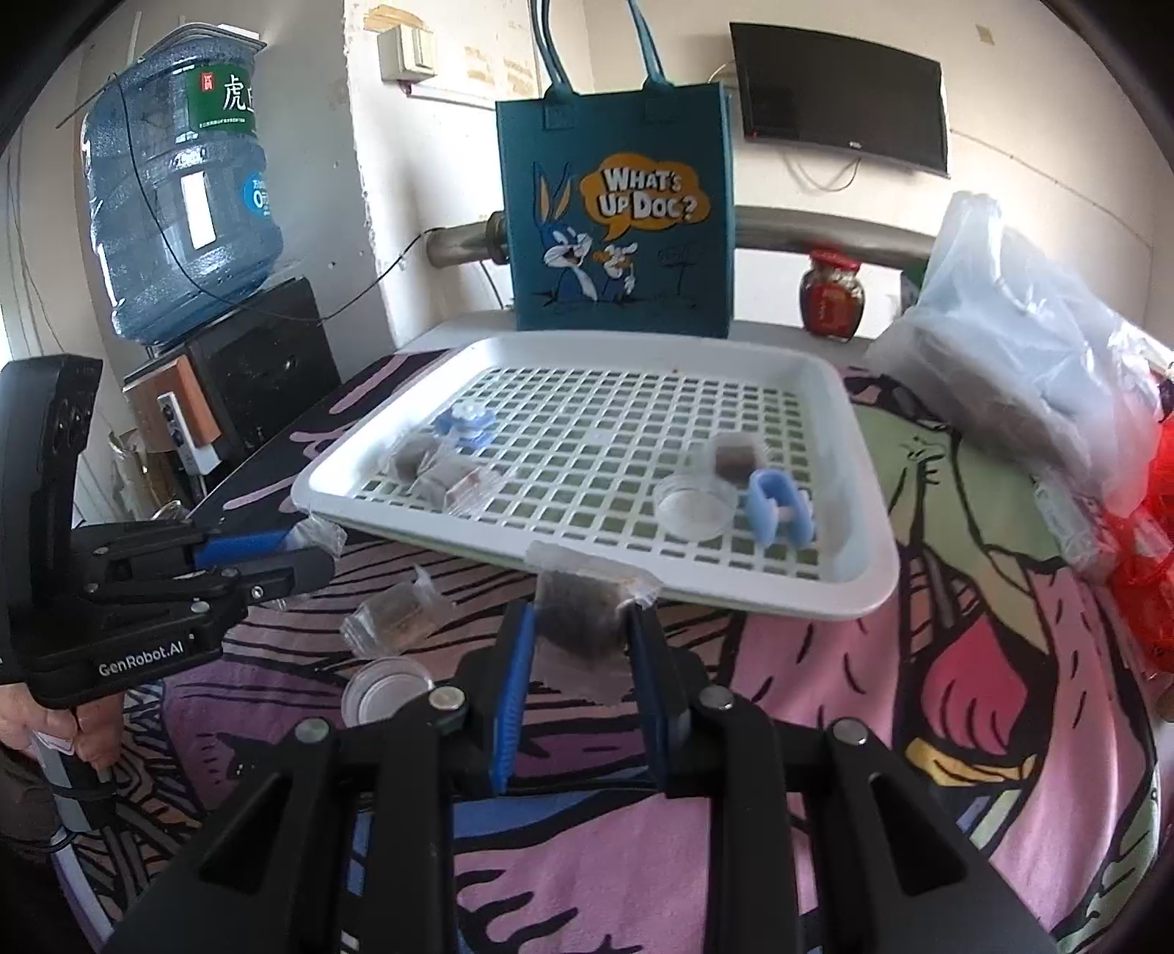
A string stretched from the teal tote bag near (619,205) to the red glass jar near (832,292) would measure 26 cm.
